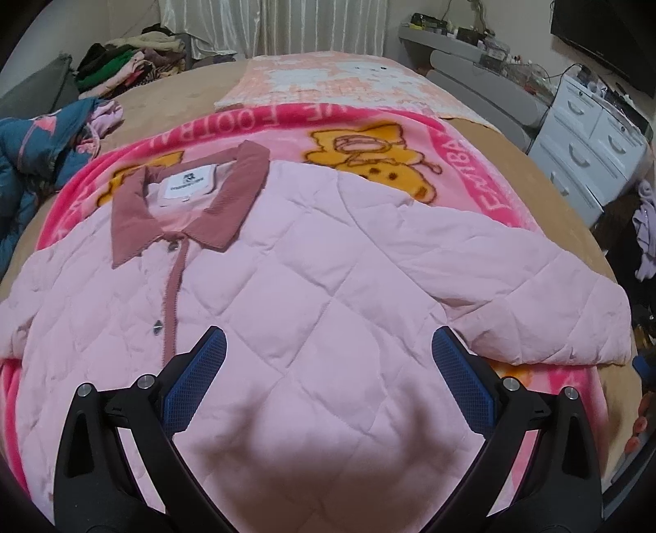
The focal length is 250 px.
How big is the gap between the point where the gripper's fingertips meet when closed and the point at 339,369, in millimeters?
55

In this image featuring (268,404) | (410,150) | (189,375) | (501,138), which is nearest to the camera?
(189,375)

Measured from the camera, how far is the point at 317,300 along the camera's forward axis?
0.194m

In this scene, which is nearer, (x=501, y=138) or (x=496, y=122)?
(x=501, y=138)

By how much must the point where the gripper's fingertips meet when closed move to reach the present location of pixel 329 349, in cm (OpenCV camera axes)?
(0.2, 2.9, 4.3)

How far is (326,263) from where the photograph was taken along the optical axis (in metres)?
0.212

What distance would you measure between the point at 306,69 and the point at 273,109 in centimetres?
58.6

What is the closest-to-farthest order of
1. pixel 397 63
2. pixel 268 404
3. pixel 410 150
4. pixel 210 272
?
1. pixel 268 404
2. pixel 210 272
3. pixel 410 150
4. pixel 397 63

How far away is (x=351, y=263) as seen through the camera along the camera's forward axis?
211 millimetres

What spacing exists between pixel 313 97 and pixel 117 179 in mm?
492

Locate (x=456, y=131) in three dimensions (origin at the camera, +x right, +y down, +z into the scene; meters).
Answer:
(0.280, -0.280, 0.443)

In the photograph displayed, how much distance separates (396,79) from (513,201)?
69.3 cm

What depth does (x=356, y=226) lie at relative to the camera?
0.235 metres

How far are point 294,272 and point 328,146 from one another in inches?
10.47

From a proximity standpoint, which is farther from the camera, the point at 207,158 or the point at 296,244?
the point at 207,158

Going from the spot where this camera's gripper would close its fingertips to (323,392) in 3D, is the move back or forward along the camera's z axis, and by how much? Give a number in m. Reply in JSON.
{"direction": "forward", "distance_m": 0.029}

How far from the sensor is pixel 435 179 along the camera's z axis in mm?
340

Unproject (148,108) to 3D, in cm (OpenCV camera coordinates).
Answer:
(-67.1, -57.3, 64.1)

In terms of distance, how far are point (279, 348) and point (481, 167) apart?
43.6cm

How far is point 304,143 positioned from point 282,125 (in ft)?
0.257

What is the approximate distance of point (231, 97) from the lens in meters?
0.570

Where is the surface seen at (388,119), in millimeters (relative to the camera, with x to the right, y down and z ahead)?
(115, -262, 406)

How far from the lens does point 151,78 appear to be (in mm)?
1121

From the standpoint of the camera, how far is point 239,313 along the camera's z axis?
194 mm

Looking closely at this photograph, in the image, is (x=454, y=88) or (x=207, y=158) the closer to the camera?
(x=207, y=158)

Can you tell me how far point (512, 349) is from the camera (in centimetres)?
16.0

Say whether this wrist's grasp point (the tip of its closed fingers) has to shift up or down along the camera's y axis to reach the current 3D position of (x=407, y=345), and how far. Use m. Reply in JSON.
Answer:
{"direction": "down", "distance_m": 0.025}
